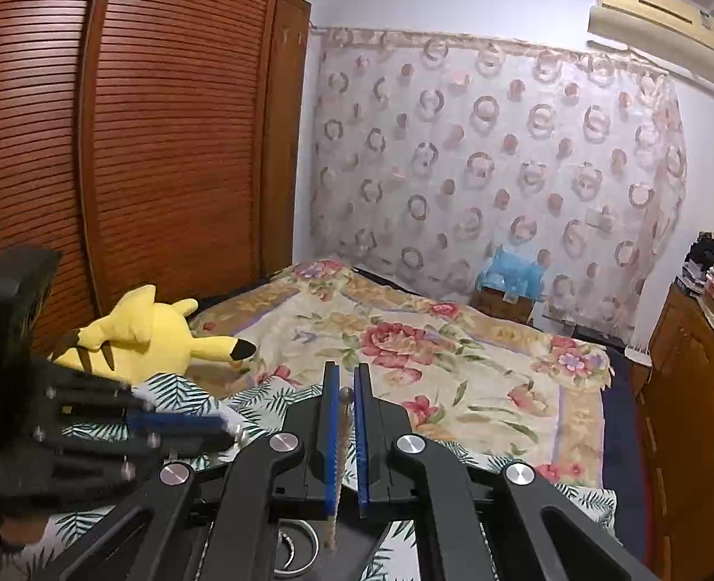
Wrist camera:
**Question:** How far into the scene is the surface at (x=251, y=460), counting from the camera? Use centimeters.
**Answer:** approx. 7.0 cm

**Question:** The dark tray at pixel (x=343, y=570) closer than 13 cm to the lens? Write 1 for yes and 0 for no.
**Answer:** 0

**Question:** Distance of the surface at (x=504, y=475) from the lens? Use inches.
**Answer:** approx. 2.6 in

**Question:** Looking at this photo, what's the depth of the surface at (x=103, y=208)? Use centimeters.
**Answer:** approx. 77.0 cm

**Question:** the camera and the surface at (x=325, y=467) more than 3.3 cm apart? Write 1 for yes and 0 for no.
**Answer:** 1

